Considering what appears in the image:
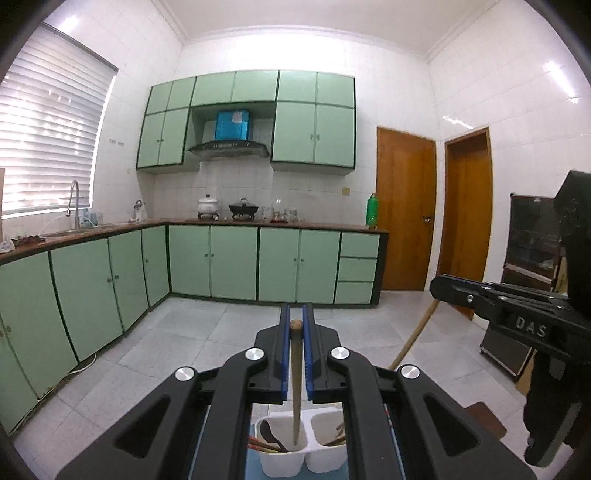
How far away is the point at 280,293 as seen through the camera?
6.935ft

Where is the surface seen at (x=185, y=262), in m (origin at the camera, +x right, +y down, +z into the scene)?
(-1.080, 0.111, 2.045)

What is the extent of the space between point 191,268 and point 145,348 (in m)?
0.998

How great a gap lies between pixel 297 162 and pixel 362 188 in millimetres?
895

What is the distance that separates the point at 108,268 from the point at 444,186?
137.06 inches

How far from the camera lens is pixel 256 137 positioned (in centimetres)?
233.1

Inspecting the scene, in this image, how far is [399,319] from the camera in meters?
1.933

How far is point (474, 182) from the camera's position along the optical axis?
193.2 centimetres

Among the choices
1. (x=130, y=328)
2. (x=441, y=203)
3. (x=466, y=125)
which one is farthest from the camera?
(x=441, y=203)

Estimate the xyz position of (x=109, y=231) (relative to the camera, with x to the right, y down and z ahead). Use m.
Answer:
(-1.230, -0.128, 1.118)

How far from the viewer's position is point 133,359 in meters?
1.041

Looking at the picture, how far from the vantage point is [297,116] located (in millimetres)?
1890

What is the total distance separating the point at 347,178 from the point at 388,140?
73.9 cm

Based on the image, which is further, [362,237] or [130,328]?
[362,237]

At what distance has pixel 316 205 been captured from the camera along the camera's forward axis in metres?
2.489

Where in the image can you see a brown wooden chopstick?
[296,373]

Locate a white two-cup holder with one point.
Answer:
[281, 460]

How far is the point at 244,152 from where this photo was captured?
2115 millimetres

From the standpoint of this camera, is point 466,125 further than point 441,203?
No
